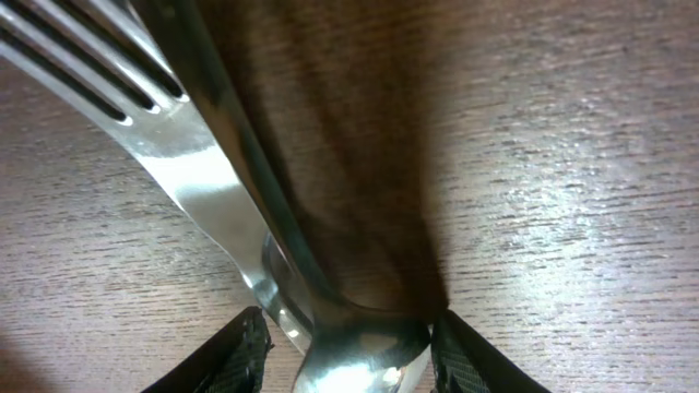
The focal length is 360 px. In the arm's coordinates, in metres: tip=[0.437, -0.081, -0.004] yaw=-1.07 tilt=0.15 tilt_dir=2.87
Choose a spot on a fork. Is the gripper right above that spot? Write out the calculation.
Fork: at (129, 96)
Going straight down, the gripper lands at: (345, 325)
Error right in the picture: about -0.043 m
Error up in the picture: about 0.060 m
Picture right, in the arm's axes = (cos(yaw), sin(yaw)) = (cos(-1.07), sin(-1.07)) = (0.480, -0.877)
Picture up, in the arm's axes = (-sin(yaw), cos(yaw)) = (0.877, 0.480)
Move = error right * picture right + error up * picture up = -0.043 * (0.480, -0.877) + 0.060 * (0.877, 0.480) = (0.032, 0.067) m
New position = tip + move = (0.437, -0.081) + (0.032, 0.067) = (0.469, -0.014) m
Distance to move = sqrt(0.032^2 + 0.067^2) = 0.074 m
Lined up (within 0.02 m)? 0.074 >= 0.02, so no
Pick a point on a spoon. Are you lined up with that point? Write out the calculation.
Spoon: at (367, 356)
Going straight down, the gripper lands at: (345, 325)
Error right in the picture: about 0.007 m
Error up in the picture: about 0.000 m
Picture right, in the arm's axes = (cos(yaw), sin(yaw)) = (cos(-1.07), sin(-1.07)) = (0.480, -0.877)
Picture up, in the arm's axes = (-sin(yaw), cos(yaw)) = (0.877, 0.480)
Move = error right * picture right + error up * picture up = 0.007 * (0.480, -0.877) + 0.000 * (0.877, 0.480) = (0.003, -0.006) m
New position = tip + move = (0.437, -0.081) + (0.003, -0.006) = (0.440, -0.087) m
Distance to move = sqrt(0.003^2 + (-0.006)^2) = 0.007 m
Lined up (within 0.02 m)? 0.007 < 0.02, so yes
